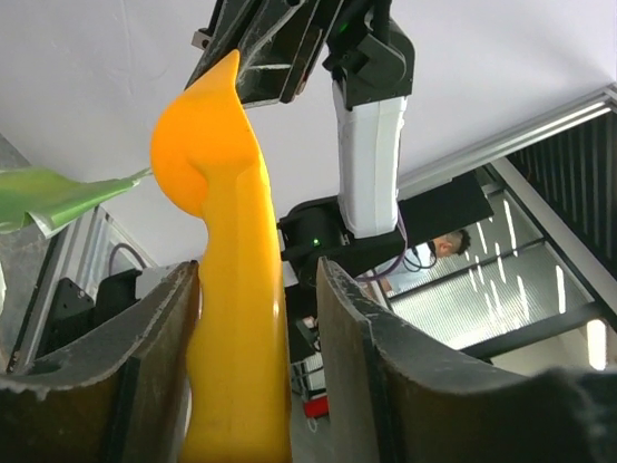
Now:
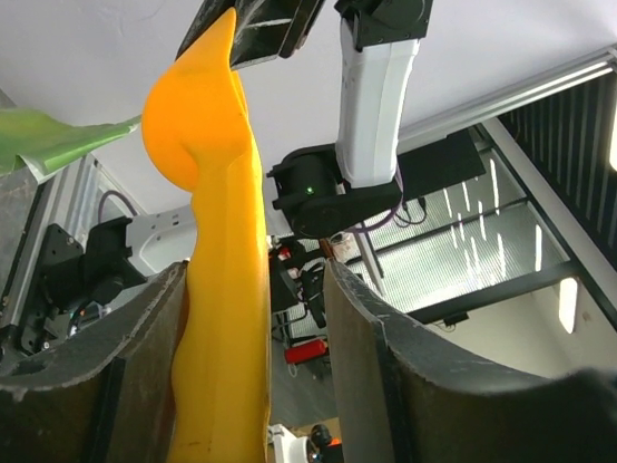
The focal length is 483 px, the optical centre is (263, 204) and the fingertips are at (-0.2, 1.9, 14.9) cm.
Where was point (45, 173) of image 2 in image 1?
[52, 228]
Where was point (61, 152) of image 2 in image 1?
[69, 207]
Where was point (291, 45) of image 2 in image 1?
[291, 90]
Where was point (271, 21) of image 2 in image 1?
[271, 65]
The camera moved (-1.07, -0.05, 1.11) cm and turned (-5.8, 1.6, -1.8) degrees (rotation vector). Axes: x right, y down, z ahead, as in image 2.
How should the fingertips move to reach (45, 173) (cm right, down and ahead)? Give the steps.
Same point in image 1: (52, 228)
Lens distortion: small
With the camera's turn undone = (52, 228) rotated by (5.8, -1.6, 1.8) degrees = (36, 172)
Shift in x = 36 - 45 = -9 px, too small to triangulate
Estimated depth ≈ 28.7 cm
Right of the camera ≈ -13.1 cm
Down from the camera ≈ -1.8 cm
Offset = (right, down, depth) - fingertips = (-13.1, -1.8, 28.7) - (-0.2, 1.9, 14.9) = (-12.9, -3.7, 13.8) cm
Between the fingers? no
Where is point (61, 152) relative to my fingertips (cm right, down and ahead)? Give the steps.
Same point in image 1: (69, 207)
Lens distortion: small
With the camera's turn undone = (69, 207) rotated by (5.8, -1.6, 1.8) degrees = (53, 151)
Shift in x = 53 - 61 = -8 px, too small to triangulate
Estimated depth ≈ 29.4 cm
Right of the camera = (x - centre x) × depth / focal length = (61 - 263) × 29.4 / 483 = -12.3 cm
Down from the camera = (y - centre y) × depth / focal length = (152 - 204) × 29.4 / 483 = -3.2 cm
Offset = (right, down, depth) - fingertips = (-12.3, -3.2, 29.4) - (-0.2, 1.9, 14.9) = (-12.1, -5.1, 14.5) cm
Between the fingers? no
